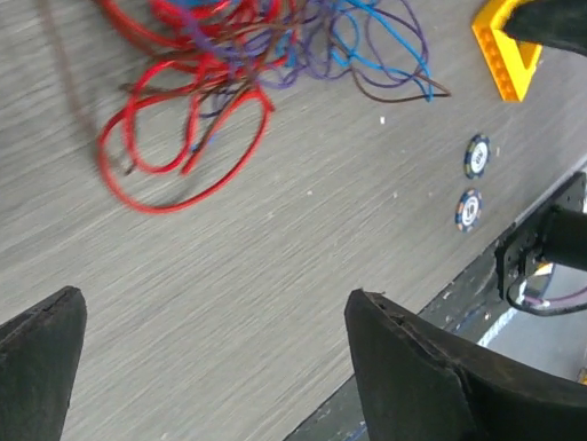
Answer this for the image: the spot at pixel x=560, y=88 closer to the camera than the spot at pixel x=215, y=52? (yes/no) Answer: no
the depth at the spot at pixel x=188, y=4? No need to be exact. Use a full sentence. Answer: In camera coordinates, the spot at pixel x=188, y=4 has a depth of 22cm.
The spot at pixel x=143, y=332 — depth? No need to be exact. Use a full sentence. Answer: From where the picture was taken, the spot at pixel x=143, y=332 is about 26cm away.
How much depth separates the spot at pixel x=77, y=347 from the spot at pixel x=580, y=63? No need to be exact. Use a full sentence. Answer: How much farther the spot at pixel x=580, y=63 is than the spot at pixel x=77, y=347 from the camera: 44cm.
